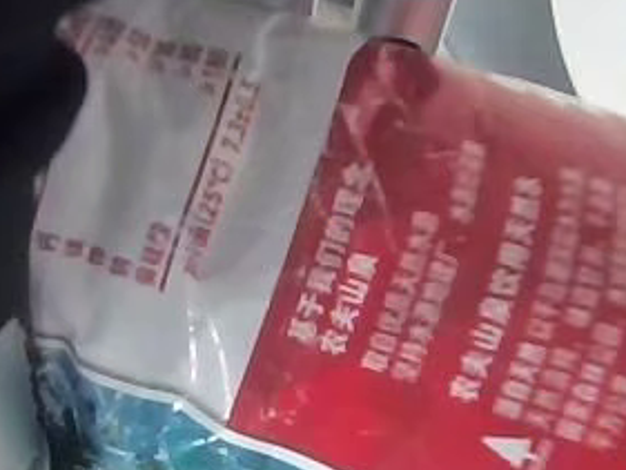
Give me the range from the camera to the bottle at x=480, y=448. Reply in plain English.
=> Depth: 86 mm.
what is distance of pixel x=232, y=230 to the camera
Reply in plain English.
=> 83 mm, roughly.
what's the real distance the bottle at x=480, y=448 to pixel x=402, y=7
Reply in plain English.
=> I'd say 80 mm.
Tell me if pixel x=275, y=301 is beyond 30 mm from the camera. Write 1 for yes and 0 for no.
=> 1
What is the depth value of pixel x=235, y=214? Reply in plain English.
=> Roughly 83 mm from the viewpoint.
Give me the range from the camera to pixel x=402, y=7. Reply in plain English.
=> Roughly 130 mm from the viewpoint.
